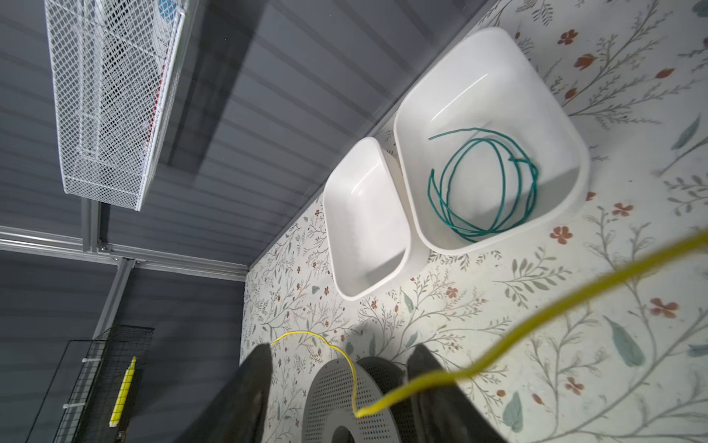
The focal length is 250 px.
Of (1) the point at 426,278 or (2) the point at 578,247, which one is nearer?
(2) the point at 578,247

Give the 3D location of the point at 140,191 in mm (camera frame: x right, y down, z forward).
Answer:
(-357, -41, 441)

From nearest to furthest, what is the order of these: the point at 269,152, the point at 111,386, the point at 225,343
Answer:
the point at 269,152
the point at 111,386
the point at 225,343

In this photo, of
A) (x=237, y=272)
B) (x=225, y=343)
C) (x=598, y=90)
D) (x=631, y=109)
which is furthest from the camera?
(x=237, y=272)

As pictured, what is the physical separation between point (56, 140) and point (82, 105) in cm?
28.9

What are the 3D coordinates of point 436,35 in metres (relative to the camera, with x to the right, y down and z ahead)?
(0.167, -0.294, 0.432)

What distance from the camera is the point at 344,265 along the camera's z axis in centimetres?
42.9

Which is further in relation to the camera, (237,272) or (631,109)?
(237,272)

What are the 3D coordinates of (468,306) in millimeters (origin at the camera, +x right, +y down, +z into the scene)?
(152, 101, 296)

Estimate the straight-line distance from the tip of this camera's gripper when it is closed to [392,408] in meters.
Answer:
0.248

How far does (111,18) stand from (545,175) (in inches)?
19.00

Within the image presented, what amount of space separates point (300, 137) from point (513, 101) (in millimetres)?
398

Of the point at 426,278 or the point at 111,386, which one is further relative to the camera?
the point at 111,386

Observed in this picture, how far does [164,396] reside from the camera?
700mm

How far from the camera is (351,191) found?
0.515 meters

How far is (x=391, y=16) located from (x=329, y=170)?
33.6 cm

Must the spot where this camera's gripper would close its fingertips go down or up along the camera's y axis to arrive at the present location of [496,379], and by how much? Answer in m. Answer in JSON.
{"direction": "down", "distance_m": 0.108}

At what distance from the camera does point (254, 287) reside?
0.861 m

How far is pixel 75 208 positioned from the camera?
63.3cm

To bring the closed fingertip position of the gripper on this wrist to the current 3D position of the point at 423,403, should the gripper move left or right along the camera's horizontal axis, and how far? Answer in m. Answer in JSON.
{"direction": "right", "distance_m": 0.027}

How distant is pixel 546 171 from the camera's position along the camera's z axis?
0.856 feet

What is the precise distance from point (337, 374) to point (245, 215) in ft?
1.771

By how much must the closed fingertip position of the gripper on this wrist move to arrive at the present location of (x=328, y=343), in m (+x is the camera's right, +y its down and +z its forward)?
(-0.025, 0.179, 0.385)

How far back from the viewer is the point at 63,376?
60.4 cm

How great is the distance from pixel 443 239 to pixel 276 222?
1.992 ft

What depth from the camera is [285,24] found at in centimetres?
38.7

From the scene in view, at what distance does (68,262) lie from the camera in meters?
0.712
